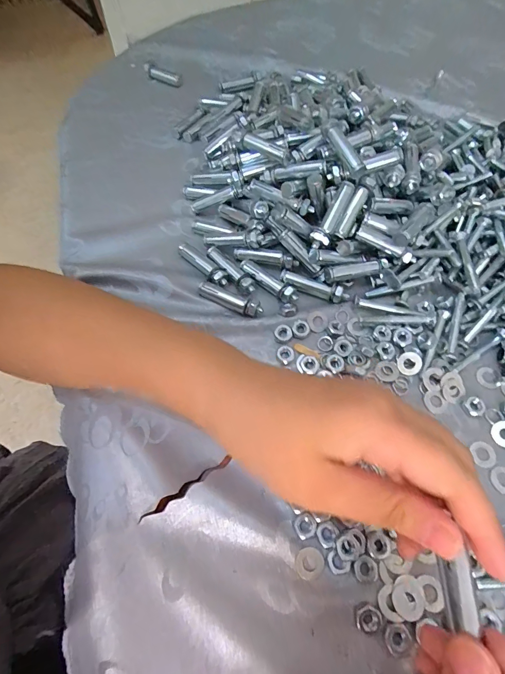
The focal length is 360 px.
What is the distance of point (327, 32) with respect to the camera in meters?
0.453

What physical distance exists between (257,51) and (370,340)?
0.416 m

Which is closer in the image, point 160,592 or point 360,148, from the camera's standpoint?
point 160,592

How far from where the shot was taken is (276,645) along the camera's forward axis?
19.3 centimetres

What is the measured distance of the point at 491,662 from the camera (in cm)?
12.6

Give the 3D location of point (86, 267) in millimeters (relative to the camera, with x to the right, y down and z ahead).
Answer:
(-140, -59, 297)

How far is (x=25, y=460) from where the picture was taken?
399 mm

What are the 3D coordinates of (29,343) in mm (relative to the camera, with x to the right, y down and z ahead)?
(-138, 4, 216)

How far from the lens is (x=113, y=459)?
0.232m

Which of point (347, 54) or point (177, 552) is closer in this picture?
point (177, 552)

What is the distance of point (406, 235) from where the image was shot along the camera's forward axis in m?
0.261

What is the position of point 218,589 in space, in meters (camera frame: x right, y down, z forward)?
(-0.020, 0.142, 0.203)

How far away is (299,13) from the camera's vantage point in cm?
48.2

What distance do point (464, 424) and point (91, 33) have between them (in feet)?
7.852

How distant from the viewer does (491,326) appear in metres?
0.271

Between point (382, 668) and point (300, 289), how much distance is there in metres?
0.235

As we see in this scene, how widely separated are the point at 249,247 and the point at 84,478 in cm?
20.8

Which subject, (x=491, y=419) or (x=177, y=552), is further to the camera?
(x=491, y=419)

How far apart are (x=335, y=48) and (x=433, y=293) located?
1.188ft

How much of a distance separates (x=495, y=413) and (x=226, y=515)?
193 millimetres

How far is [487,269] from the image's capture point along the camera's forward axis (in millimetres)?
275

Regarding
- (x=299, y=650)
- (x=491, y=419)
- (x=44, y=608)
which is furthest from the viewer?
(x=44, y=608)

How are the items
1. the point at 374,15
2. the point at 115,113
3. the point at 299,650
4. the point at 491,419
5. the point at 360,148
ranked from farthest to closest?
the point at 374,15, the point at 115,113, the point at 360,148, the point at 491,419, the point at 299,650
